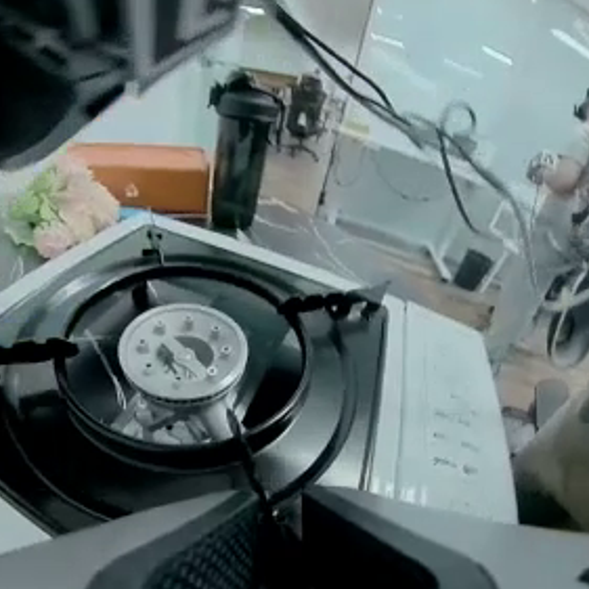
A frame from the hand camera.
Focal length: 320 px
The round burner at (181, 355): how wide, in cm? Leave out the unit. 6.7
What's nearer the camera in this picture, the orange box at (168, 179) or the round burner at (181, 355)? round burner
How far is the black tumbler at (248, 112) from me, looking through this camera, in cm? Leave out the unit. 35.9
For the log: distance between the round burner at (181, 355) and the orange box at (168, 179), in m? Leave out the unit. 0.395
